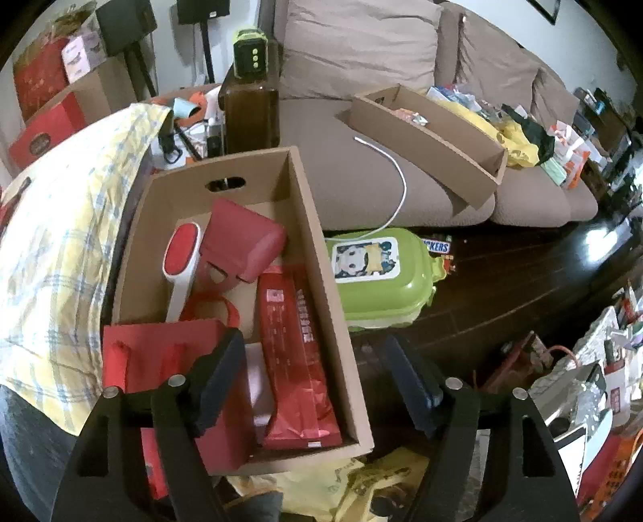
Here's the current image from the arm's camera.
(1) How far into the scene is the spot at pixel [355, 212], counting from the camera? (Unit: millimeters)
Solution: 480
(2) How far into the scene is the spot at pixel [297, 444], counting from the camera? (Unit: millimeters)
Solution: 174
(3) How far into the scene is the spot at pixel [481, 286], counting from the camera? (Unit: millimeters)
Solution: 817
